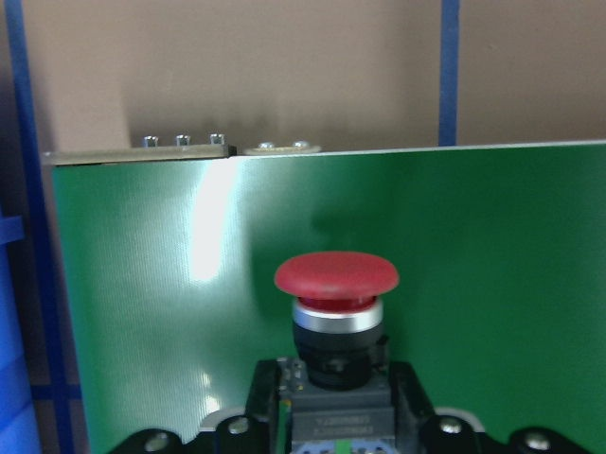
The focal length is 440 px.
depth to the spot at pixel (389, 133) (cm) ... 24.9
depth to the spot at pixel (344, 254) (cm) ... 15.7
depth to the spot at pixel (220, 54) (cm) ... 24.3
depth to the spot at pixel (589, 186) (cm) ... 18.7
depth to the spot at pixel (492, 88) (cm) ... 24.5
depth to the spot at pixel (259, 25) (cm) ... 24.1
